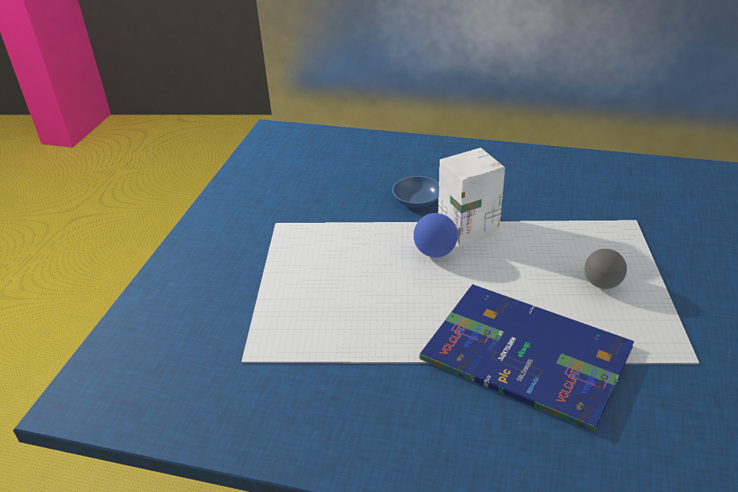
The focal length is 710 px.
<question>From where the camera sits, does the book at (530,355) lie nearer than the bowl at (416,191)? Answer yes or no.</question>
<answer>Yes.</answer>
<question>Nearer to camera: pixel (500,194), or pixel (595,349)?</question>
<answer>Pixel (595,349).</answer>
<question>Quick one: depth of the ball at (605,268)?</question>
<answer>0.969 m.</answer>
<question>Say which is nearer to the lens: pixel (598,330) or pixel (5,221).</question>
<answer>Pixel (598,330).</answer>
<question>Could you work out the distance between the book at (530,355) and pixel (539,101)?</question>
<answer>0.653 m.</answer>
